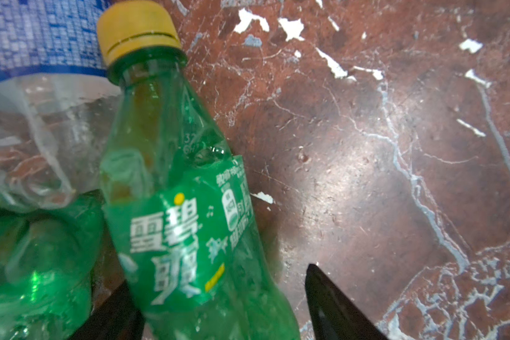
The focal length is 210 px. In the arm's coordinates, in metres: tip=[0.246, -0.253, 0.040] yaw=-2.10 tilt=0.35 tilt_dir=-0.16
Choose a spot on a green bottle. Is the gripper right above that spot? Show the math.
Green bottle: pixel (11, 264)
Where the gripper would land: (232, 240)
Error right in the image: about -0.082 m
Error up in the image: about 0.013 m, after correcting for the viewing angle (in raw pixels, the point is below the landing spot)
Image right, in the arm's axes = (cos(yaw), sin(yaw)) = (cos(-2.10), sin(-2.10)) = (-0.505, -0.863)
Image up, in the arm's axes = (-sin(yaw), cos(yaw)) = (0.863, -0.505)
Move = error right * image right + error up * image up = -0.082 * (-0.505, -0.863) + 0.013 * (0.863, -0.505) = (0.053, 0.064) m
New position = tip + move = (0.246, -0.253) + (0.053, 0.064) = (0.299, -0.189) m
Length of the move = sqrt(0.053^2 + 0.064^2) = 0.083 m
Lined up (within 0.02 m)? 0.083 >= 0.02, so no
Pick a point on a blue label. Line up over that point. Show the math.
Blue label: pixel (20, 20)
Where the gripper would land: (232, 240)
Error right in the image: about -0.071 m
Error up in the image: about 0.098 m
Image right, in the arm's axes = (cos(yaw), sin(yaw)) = (cos(-2.10), sin(-2.10)) = (-0.505, -0.863)
Image up, in the arm's axes = (-sin(yaw), cos(yaw)) = (0.863, -0.505)
Move = error right * image right + error up * image up = -0.071 * (-0.505, -0.863) + 0.098 * (0.863, -0.505) = (0.120, 0.012) m
New position = tip + move = (0.246, -0.253) + (0.120, 0.012) = (0.366, -0.241) m
Length of the move = sqrt(0.120^2 + 0.012^2) = 0.121 m
Lined up already (within 0.02 m)? 0.121 >= 0.02, so no
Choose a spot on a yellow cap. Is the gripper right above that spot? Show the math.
Yellow cap: pixel (136, 25)
Where the gripper would land: (232, 240)
Error right in the image: about -0.027 m
Error up in the image: about 0.094 m
Image right, in the arm's axes = (cos(yaw), sin(yaw)) = (cos(-2.10), sin(-2.10)) = (-0.505, -0.863)
Image up, in the arm's axes = (-sin(yaw), cos(yaw)) = (0.863, -0.505)
Move = error right * image right + error up * image up = -0.027 * (-0.505, -0.863) + 0.094 * (0.863, -0.505) = (0.095, -0.024) m
New position = tip + move = (0.246, -0.253) + (0.095, -0.024) = (0.341, -0.277) m
Length of the move = sqrt(0.095^2 + (-0.024)^2) = 0.098 m
Lined up (within 0.02 m)? 0.098 >= 0.02, so no
